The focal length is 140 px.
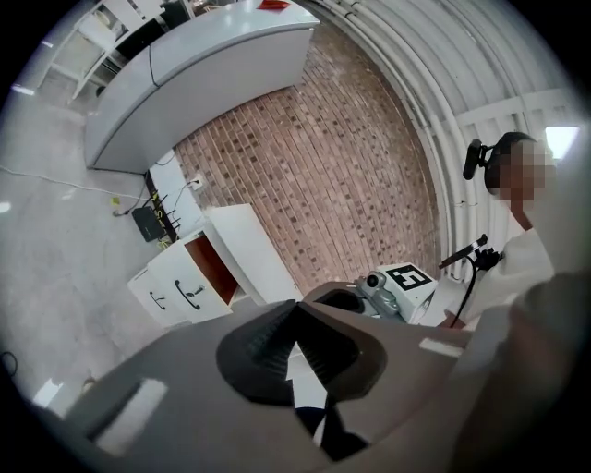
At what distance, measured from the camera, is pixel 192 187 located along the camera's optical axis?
36.33 inches

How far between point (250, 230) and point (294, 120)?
0.91 meters

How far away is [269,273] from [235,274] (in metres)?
0.22

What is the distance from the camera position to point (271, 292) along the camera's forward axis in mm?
587

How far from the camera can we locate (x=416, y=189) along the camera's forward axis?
1.12 m

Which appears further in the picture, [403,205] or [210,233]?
[403,205]

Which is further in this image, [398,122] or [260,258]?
[398,122]

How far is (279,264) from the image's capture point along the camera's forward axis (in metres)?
0.98

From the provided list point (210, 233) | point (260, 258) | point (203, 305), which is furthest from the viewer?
point (260, 258)

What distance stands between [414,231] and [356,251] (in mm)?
724

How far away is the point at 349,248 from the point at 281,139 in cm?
104.5

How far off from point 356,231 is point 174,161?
5.405ft

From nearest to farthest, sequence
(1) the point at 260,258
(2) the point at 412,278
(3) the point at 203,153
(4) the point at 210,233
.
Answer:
(2) the point at 412,278, (4) the point at 210,233, (1) the point at 260,258, (3) the point at 203,153

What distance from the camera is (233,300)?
524mm

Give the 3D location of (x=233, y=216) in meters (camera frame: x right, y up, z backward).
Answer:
(-0.269, 0.077, -0.566)

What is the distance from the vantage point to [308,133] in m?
0.93

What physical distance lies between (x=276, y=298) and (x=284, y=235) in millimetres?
564

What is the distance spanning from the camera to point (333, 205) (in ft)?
3.50

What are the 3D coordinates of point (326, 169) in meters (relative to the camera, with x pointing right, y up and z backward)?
(0.237, 0.503, -1.003)

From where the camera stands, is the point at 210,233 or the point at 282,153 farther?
the point at 282,153

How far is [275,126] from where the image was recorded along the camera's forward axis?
897mm

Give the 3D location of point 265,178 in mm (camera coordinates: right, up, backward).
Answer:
(-224, 414, -978)

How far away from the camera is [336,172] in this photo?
101.4cm
